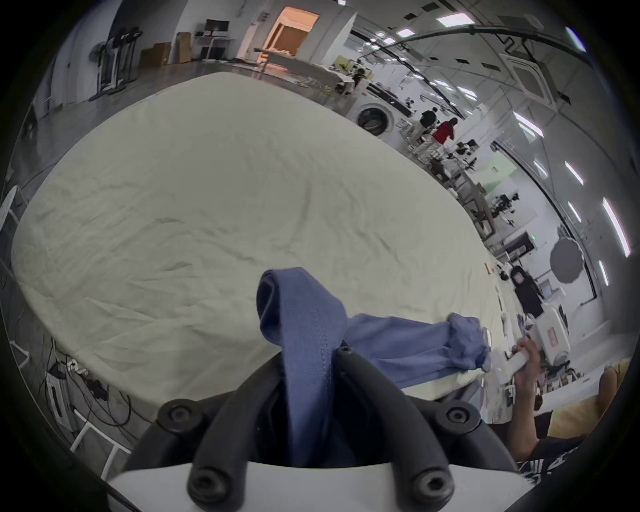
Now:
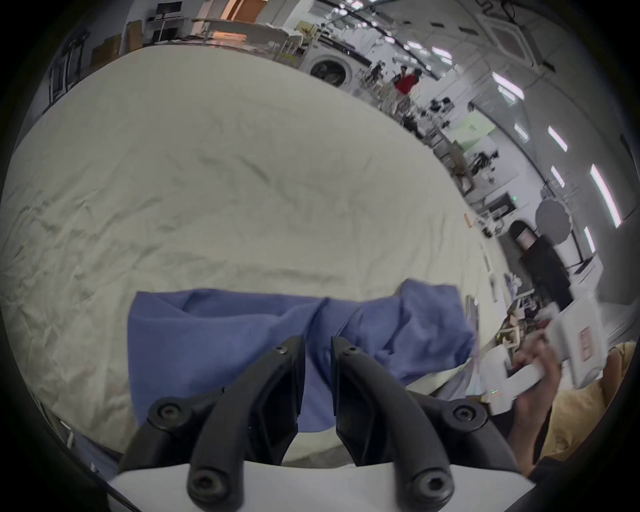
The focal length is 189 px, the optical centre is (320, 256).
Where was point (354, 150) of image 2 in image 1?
[419, 222]
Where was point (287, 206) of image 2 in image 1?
[399, 267]
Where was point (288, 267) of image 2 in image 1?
[405, 302]
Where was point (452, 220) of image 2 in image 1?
[475, 270]
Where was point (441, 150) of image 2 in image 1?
[465, 192]
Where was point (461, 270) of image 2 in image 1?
[480, 308]
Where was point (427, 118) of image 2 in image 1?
[453, 161]
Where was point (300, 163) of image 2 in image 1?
[398, 236]
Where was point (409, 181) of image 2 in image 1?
[449, 242]
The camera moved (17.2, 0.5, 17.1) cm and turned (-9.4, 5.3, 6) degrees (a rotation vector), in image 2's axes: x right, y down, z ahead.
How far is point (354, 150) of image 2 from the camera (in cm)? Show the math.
Same point in image 1: (419, 222)
Lens distortion: too large to triangulate
Depth by eye ~ 37.0 cm
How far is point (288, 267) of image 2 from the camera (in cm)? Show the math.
Same point in image 1: (405, 302)
Lens distortion: too large to triangulate
Depth by eye ~ 18.9 cm
